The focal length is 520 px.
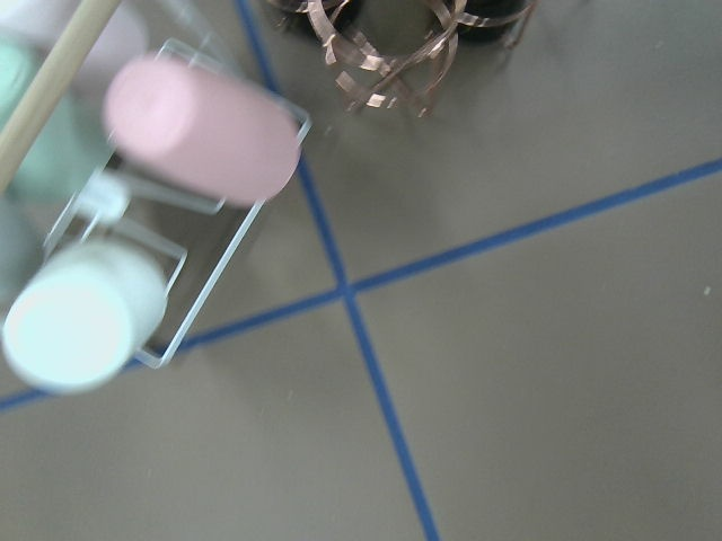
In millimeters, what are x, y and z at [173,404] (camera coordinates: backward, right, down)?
(-414, -148, 103)

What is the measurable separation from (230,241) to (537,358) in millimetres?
256

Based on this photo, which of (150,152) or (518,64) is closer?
(150,152)

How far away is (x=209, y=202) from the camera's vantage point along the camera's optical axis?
419mm

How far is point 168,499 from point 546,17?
0.483m

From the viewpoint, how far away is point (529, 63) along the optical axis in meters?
0.413

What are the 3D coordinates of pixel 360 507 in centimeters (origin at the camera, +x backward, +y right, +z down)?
(-40.3, -0.1, 18.0)

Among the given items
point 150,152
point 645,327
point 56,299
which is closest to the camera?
point 56,299

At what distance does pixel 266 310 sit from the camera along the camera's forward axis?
41.4cm

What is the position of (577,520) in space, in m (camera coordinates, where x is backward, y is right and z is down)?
(-0.395, 0.163, 0.186)

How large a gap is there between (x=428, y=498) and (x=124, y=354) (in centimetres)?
25.6

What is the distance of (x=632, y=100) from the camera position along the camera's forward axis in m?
0.407

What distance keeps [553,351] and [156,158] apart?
0.308 meters

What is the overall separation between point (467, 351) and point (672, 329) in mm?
156

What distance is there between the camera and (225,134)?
11.53 inches

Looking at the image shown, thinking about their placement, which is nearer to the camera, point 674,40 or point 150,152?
point 150,152

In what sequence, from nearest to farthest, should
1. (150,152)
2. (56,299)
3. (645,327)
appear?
(56,299)
(150,152)
(645,327)

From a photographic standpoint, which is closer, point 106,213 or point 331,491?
point 106,213

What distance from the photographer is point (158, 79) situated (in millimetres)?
271

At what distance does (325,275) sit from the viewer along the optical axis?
0.413 metres

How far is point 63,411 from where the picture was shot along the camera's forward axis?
0.418 metres

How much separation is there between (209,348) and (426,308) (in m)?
0.174

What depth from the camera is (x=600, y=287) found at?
0.402 m
